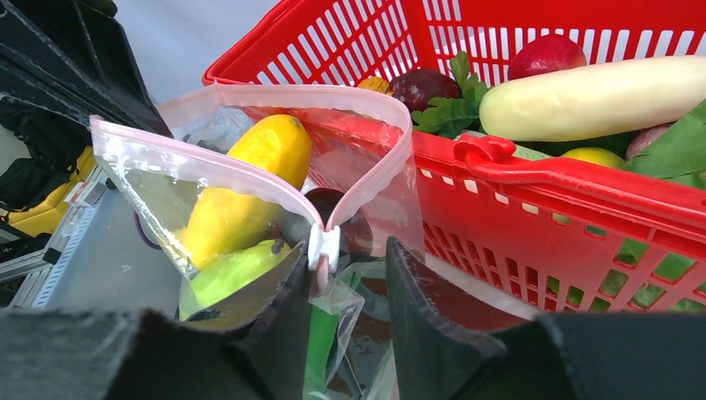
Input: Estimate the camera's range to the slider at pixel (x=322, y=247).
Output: 130 mm from the camera.
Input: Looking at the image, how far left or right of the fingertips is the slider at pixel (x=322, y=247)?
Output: 10 mm left or so.
